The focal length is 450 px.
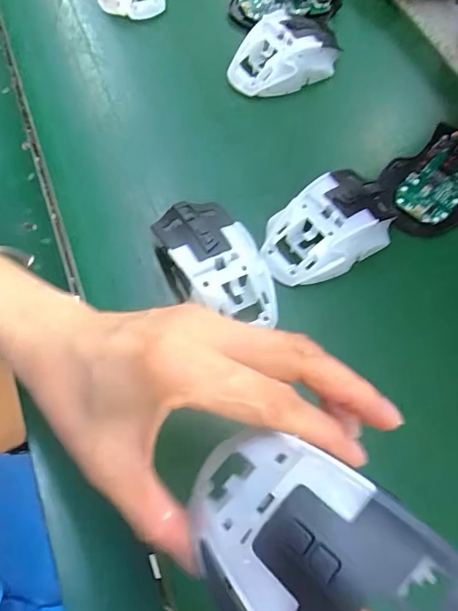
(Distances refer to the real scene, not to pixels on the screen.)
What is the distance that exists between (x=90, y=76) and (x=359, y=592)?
43.8 centimetres

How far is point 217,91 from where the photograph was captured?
1.346 feet

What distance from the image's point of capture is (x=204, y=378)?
159 mm

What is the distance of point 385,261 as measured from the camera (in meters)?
0.35

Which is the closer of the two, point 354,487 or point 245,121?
point 354,487

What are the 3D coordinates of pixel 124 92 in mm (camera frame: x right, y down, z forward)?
(-95, -193, 411)

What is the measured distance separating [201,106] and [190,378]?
0.33 m

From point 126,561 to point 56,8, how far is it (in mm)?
487

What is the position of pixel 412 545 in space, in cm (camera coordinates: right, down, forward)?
(5.3, 6.9, 13.0)

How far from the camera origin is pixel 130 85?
41.2 cm

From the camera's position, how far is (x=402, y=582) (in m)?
0.12

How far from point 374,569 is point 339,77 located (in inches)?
17.10

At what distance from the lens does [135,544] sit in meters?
0.26

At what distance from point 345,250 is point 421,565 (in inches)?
8.86

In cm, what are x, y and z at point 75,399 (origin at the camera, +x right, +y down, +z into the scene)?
(-5.9, 3.6, 17.3)

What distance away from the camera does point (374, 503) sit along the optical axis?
0.14 metres

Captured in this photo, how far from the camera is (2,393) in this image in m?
0.69

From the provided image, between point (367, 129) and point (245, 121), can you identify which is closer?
point (245, 121)

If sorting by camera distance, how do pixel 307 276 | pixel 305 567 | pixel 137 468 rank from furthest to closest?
pixel 307 276
pixel 137 468
pixel 305 567

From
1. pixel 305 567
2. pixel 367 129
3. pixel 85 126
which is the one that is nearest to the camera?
pixel 305 567

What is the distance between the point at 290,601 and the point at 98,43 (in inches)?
18.34

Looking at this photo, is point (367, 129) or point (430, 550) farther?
point (367, 129)

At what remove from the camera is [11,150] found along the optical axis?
0.37 m
